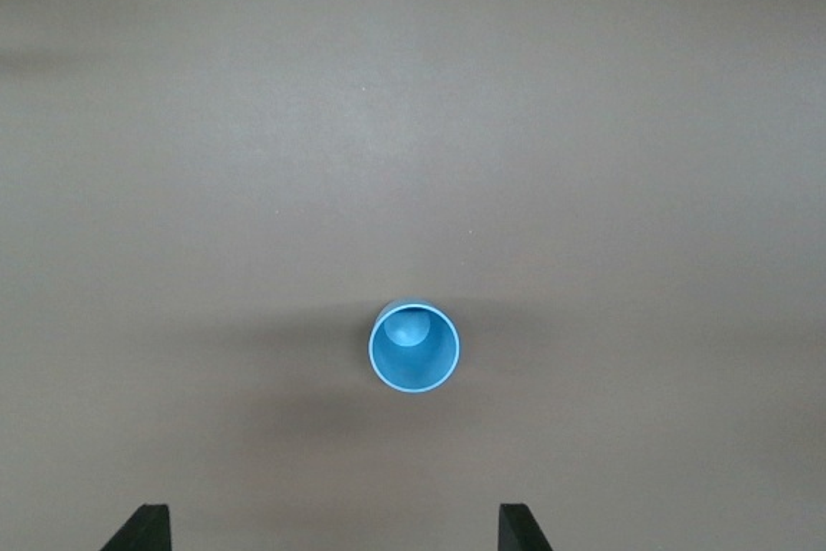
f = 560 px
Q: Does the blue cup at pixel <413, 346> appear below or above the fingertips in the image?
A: The blue cup at pixel <413, 346> appears above the fingertips in the image.
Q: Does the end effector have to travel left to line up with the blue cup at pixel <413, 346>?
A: No
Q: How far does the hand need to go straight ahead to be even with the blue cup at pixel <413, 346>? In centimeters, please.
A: 41.2 centimeters from the fingertips.
